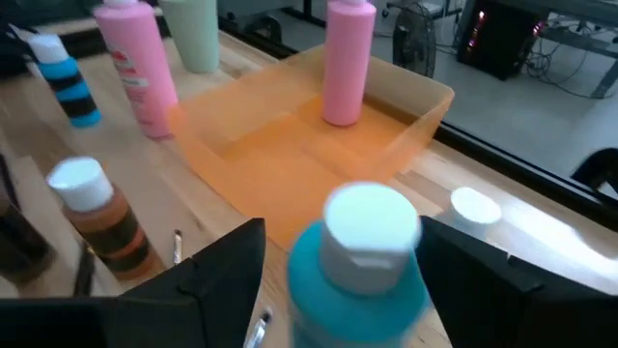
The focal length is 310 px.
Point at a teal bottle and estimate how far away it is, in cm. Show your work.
Pixel: (359, 296)
Opposite edges: (288, 271), (416, 262)
Span in the image = √((416 - 288)² + (271 - 262)²) = 128 px
True span ≈ 4.2 cm
Distance = focal length · true span / span in the image = 310 · 4.2 / 128 = 10.2 cm
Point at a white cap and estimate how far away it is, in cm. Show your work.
Pixel: (372, 223)
Opposite edges: (321, 233), (416, 243)
Span in the image = √((416 - 321)² + (243 - 233)²) = 96 px
True span ≈ 2.7 cm
Distance = focal length · true span / span in the image = 310 · 2.7 / 96 = 8.7 cm
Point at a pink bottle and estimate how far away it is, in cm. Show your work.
Pixel: (126, 15)
Opposite edges: (119, 75), (165, 56)
Span in the image = √((165 - 119)² + (75 - 56)²) = 50 px
True span ≈ 4.8 cm
Distance = focal length · true span / span in the image = 310 · 4.8 / 50 = 29.8 cm
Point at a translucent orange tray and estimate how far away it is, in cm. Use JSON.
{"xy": [268, 155], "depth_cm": 35.5}
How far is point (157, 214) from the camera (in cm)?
28.7
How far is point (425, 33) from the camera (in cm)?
167.6
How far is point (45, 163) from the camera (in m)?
0.328
